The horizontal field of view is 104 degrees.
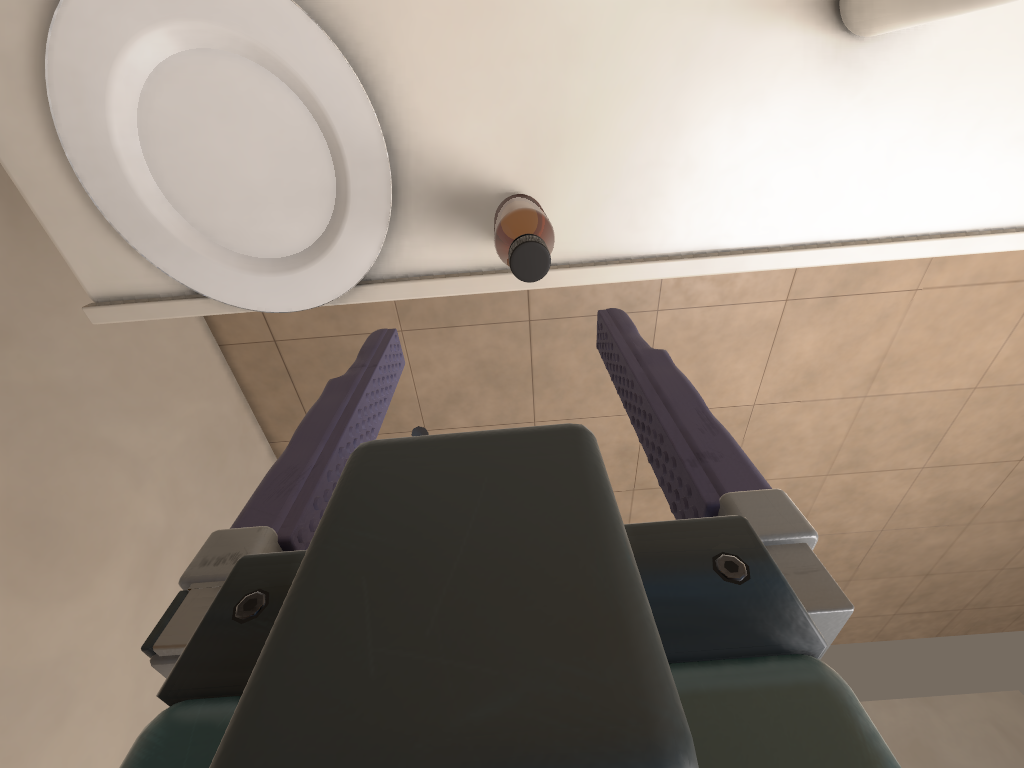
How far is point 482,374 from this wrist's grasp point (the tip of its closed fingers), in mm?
1360

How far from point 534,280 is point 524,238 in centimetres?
2.8

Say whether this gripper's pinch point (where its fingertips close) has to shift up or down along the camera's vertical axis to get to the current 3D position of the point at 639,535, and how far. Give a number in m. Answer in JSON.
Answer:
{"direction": "down", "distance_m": 0.042}

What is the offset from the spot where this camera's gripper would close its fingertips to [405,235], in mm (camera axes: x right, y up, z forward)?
(-97, 124, 221)

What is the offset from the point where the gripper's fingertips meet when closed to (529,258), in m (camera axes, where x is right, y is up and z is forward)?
(0.017, 0.063, 0.097)

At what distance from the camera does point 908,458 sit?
6.056ft

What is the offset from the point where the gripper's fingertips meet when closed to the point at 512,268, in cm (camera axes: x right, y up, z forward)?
(0.6, 5.7, 10.0)

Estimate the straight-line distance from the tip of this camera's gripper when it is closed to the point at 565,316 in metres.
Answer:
1.27

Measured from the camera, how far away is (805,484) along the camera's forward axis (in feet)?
6.28

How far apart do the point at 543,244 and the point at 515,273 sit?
0.085 feet

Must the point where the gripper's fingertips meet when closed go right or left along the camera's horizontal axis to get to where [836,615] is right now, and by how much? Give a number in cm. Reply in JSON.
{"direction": "right", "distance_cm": 5.4}

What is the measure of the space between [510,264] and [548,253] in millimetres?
26

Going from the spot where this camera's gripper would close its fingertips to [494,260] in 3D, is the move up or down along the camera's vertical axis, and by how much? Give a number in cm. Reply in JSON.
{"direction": "up", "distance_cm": 10.4}

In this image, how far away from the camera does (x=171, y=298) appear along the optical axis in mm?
408

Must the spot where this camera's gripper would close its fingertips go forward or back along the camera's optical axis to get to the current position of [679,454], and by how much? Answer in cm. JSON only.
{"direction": "back", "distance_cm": 7.7}

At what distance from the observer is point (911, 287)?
1398mm

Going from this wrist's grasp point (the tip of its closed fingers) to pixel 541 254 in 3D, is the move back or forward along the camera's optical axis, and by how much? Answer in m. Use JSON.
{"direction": "forward", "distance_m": 0.096}

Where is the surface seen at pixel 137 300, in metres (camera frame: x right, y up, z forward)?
(-0.381, 0.085, 0.411)

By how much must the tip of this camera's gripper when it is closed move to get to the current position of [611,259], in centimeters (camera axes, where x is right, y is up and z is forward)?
(10.7, 10.7, 24.2)

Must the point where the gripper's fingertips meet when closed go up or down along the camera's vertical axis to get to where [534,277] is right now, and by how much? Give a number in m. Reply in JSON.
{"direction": "up", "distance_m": 0.052}
